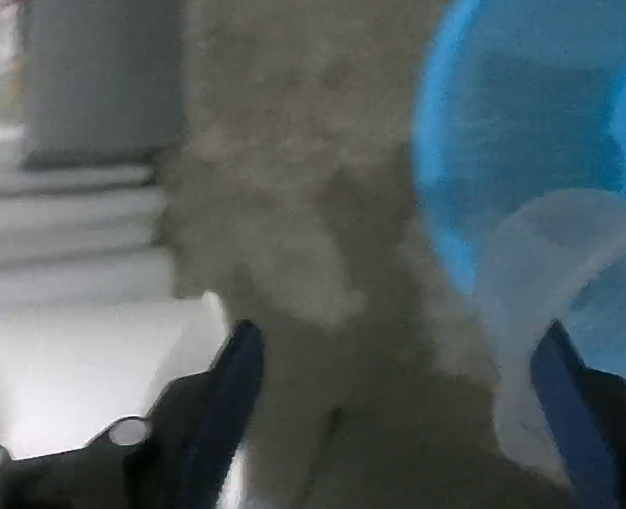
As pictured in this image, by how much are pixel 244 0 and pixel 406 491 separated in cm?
82.5

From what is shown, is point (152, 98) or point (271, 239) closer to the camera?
point (271, 239)

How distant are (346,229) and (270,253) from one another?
199mm

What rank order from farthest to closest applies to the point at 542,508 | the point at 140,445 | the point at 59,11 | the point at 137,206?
1. the point at 137,206
2. the point at 59,11
3. the point at 542,508
4. the point at 140,445

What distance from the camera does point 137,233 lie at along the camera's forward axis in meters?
1.294

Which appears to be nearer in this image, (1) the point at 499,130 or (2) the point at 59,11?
(1) the point at 499,130

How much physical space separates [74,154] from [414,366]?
788 mm

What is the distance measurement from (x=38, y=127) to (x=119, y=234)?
40.2 centimetres

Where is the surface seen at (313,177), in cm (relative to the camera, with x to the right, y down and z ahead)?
(0.1, -10.9, 72.5)

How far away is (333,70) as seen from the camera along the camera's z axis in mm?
656

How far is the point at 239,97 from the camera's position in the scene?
851 millimetres

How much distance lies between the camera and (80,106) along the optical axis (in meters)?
0.963

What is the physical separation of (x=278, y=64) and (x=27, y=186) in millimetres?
785

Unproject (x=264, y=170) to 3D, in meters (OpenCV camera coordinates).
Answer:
(-0.080, -0.134, 0.823)

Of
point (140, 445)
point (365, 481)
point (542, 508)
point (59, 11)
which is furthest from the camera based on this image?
point (59, 11)

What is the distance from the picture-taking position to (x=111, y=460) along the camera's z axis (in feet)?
0.263

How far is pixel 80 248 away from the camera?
1.211 meters

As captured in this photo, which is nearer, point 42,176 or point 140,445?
point 140,445

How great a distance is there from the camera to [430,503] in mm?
653

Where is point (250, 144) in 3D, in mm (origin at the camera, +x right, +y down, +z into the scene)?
(-106, -180, 841)

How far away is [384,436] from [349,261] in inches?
10.06

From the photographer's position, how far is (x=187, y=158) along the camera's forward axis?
1044 mm

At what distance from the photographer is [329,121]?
2.233ft
